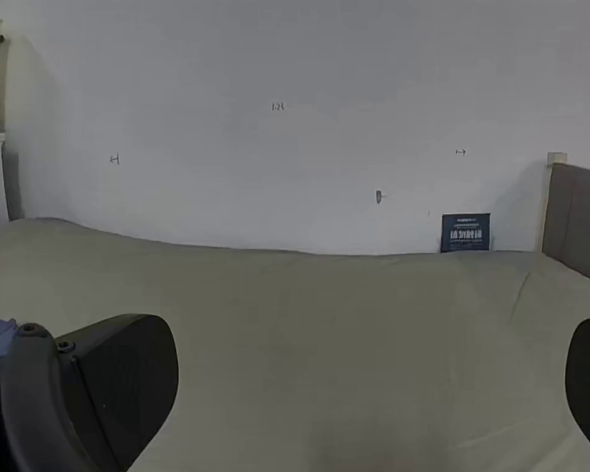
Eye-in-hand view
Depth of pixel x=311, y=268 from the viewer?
1.027m.
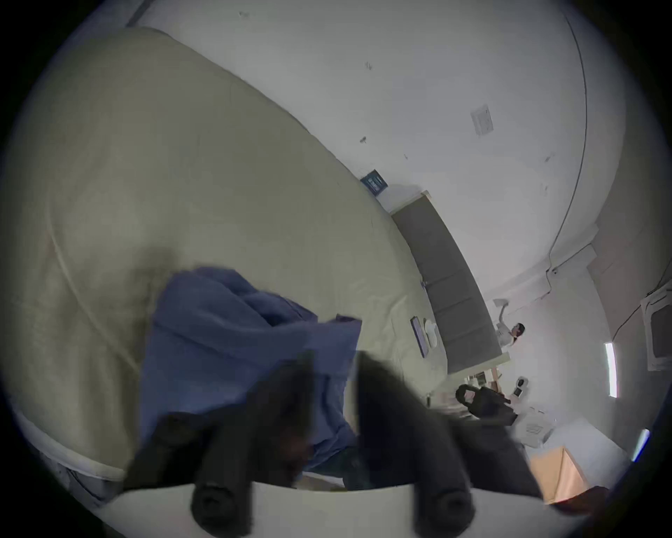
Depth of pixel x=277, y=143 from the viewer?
0.468m.
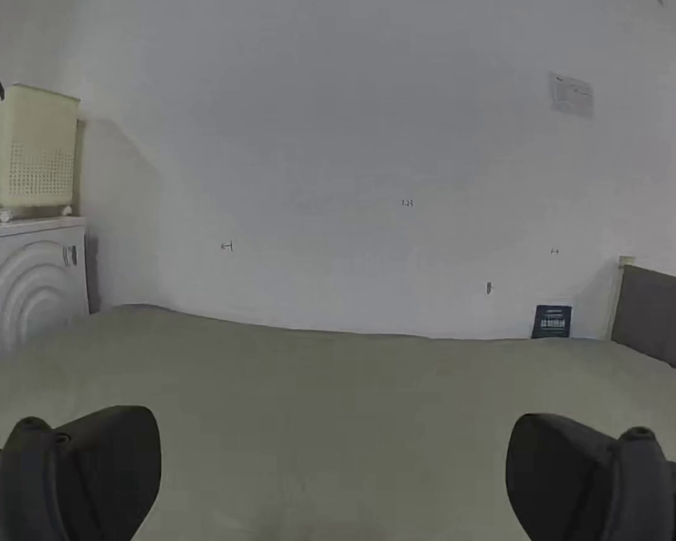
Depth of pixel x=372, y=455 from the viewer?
0.557m.
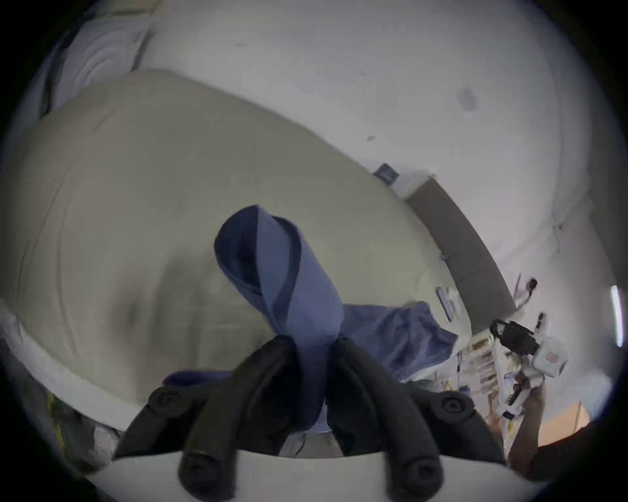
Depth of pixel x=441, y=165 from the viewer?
1.169m.
